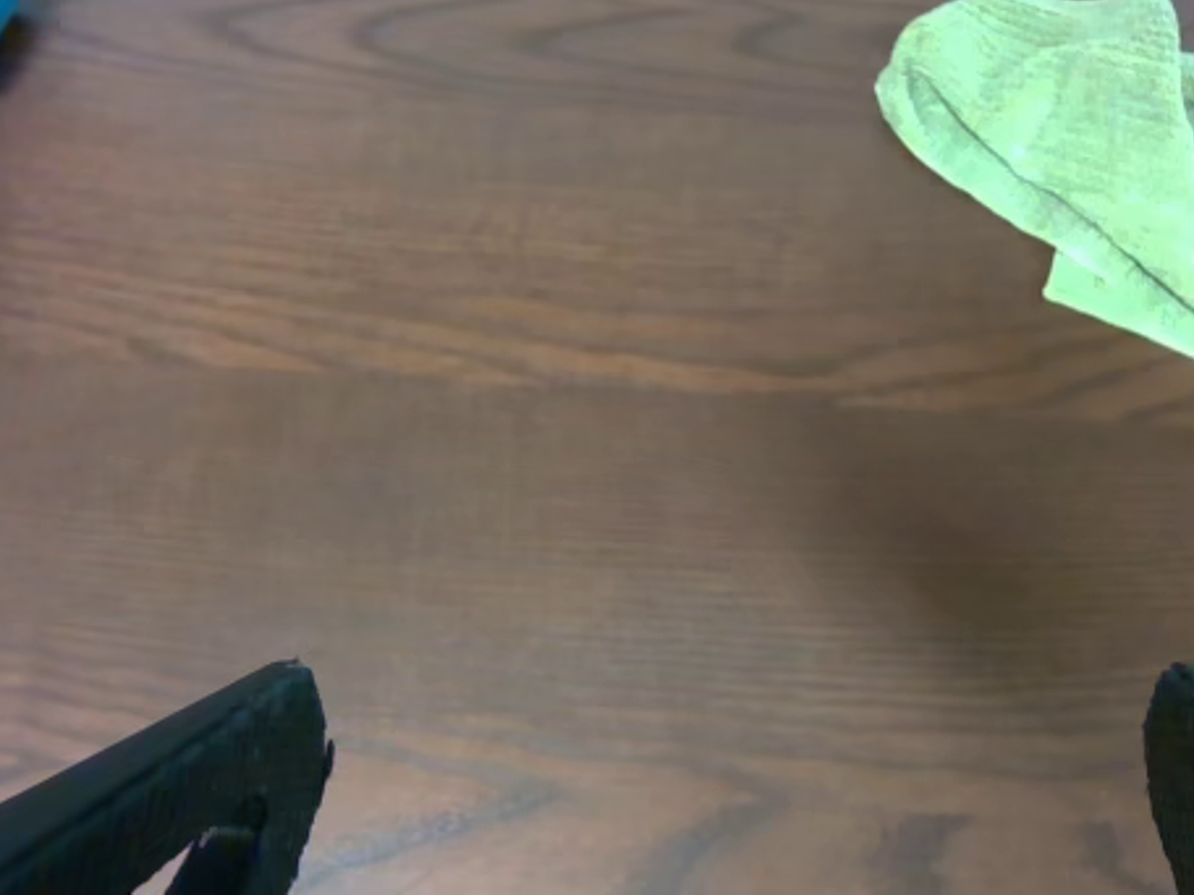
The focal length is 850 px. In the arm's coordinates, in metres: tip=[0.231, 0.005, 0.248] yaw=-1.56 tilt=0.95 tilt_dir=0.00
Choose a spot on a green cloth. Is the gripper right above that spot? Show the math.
Green cloth: pixel (1153, 153)
Where the gripper would land: (706, 855)
Gap right in the image ≈ 0.217 m
Gap up in the image ≈ 0.314 m
Image right, in the arm's axes = (cos(yaw), sin(yaw)) = (cos(-1.56), sin(-1.56)) = (0.011, -1.000)
Image up, in the arm's axes = (-sin(yaw), cos(yaw)) = (1.000, 0.011)
Move = gap right × image right + gap up × image up = 0.217 × (0.011, -1.000) + 0.314 × (1.000, 0.011) = (0.316, -0.214) m
New position = tip + move = (0.231, 0.005) + (0.316, -0.214) = (0.547, -0.209) m
Length of the move = √(0.316² + (-0.214)²) = 0.382 m
Lined up (within 0.02 m)? 0.382 ≥ 0.02, so no
